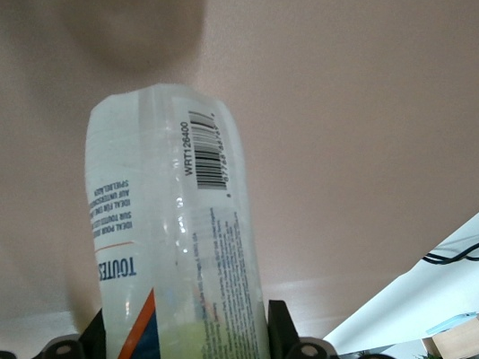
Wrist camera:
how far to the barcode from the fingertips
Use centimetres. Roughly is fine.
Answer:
about 9 cm
